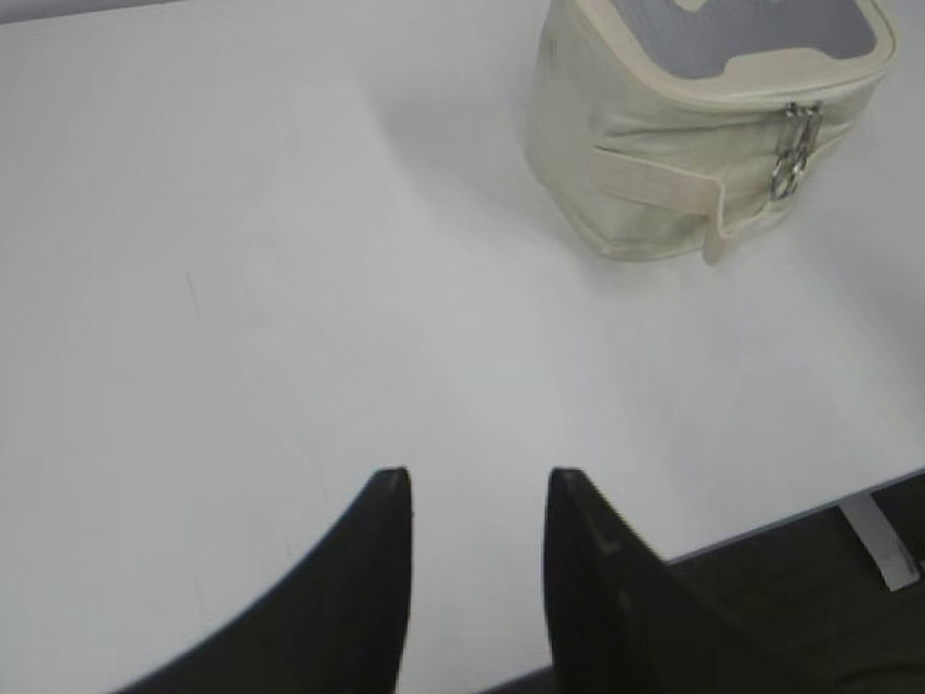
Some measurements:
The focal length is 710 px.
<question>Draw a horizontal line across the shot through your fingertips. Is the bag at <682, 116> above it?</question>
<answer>Yes.</answer>
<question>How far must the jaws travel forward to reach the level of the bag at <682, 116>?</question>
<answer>Looking down the gripper's axis, the fingertips are behind the bag at <682, 116> by 0.266 metres.</answer>
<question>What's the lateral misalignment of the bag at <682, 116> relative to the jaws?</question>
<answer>The left/right displacement of the bag at <682, 116> relative to the tool tip is 0.104 metres to the right.</answer>
